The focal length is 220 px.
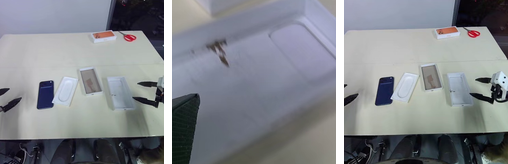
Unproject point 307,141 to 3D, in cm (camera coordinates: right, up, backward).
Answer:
(3.9, -4.3, -16.0)

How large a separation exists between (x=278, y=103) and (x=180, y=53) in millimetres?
97

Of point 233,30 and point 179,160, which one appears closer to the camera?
point 179,160

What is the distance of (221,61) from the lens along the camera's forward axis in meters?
0.198

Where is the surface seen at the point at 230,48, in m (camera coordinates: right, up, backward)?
(-0.022, 0.031, -0.206)

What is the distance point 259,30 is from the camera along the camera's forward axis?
22.3cm

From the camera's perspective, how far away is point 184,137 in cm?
8.2

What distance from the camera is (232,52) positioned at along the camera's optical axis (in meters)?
0.205

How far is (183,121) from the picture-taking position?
82 mm

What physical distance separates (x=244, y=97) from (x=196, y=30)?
0.246 feet

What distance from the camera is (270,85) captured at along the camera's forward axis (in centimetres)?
18.9

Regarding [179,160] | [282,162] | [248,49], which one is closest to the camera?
[179,160]

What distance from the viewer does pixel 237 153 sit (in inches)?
5.92

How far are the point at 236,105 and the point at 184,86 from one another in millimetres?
45

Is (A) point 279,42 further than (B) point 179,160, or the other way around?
(A) point 279,42

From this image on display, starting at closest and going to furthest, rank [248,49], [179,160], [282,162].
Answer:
1. [179,160]
2. [282,162]
3. [248,49]

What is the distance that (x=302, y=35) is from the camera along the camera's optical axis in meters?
0.226

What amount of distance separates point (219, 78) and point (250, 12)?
75 millimetres

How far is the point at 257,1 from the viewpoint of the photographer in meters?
0.246

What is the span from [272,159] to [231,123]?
0.039m

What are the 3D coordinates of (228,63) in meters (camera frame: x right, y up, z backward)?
(-0.022, 0.016, -0.198)

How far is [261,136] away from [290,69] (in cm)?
7.1
